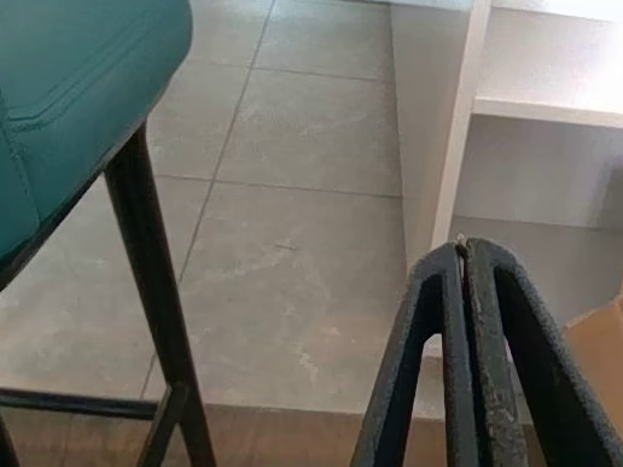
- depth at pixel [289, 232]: 1415 mm
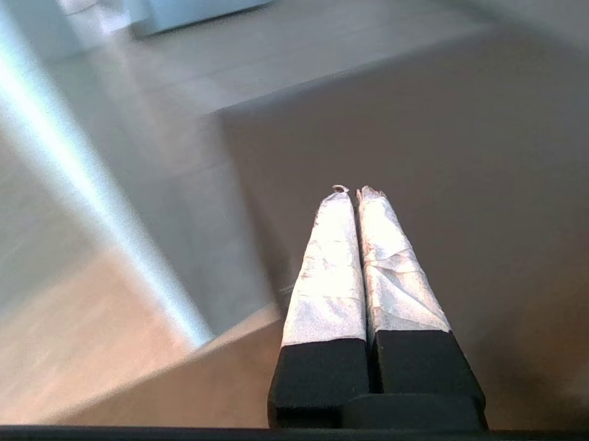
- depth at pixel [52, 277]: 1058 mm
